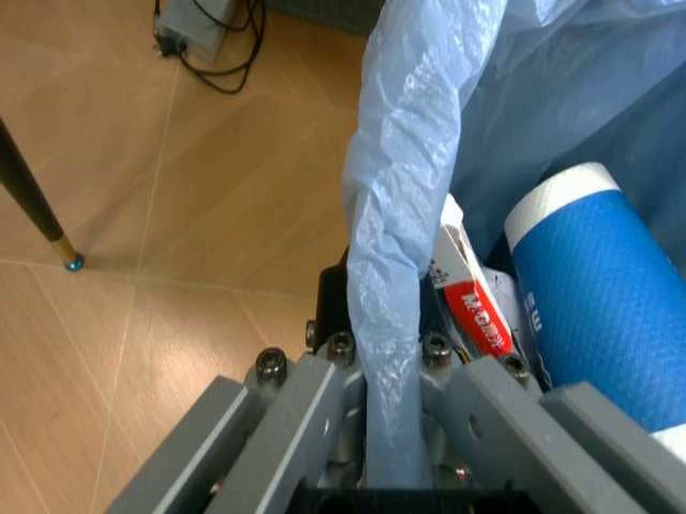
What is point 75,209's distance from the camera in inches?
29.33

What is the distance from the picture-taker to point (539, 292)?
160 millimetres

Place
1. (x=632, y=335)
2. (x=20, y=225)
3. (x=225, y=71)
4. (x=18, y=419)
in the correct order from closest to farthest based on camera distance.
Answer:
(x=632, y=335) → (x=18, y=419) → (x=20, y=225) → (x=225, y=71)

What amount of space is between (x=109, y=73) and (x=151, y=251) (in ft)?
1.194

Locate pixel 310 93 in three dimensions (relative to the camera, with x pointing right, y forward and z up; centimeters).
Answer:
(-8.7, 92.4, 32.9)

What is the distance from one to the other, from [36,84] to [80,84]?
0.088m

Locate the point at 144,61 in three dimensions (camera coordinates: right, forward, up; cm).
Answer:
(-49.4, 85.8, 36.8)

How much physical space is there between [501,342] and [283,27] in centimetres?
99.7

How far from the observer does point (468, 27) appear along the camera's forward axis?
0.104 metres

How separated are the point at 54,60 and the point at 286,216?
615 mm

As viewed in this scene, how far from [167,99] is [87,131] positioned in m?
0.182

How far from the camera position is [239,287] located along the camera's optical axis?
2.532 ft

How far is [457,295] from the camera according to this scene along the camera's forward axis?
132 mm

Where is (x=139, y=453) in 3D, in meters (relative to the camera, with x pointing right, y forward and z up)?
(-0.387, 0.657, -0.277)

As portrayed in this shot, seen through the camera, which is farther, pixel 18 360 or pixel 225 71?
pixel 225 71

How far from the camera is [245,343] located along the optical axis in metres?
0.743

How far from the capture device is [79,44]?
83.8 centimetres

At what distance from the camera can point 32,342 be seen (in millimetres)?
667

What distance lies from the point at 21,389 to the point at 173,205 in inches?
14.81

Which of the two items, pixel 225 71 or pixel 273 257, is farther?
pixel 225 71

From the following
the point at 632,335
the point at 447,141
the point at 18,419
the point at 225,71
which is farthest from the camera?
the point at 225,71

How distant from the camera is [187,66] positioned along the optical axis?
34.45 inches

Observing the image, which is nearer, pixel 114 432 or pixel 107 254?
pixel 114 432
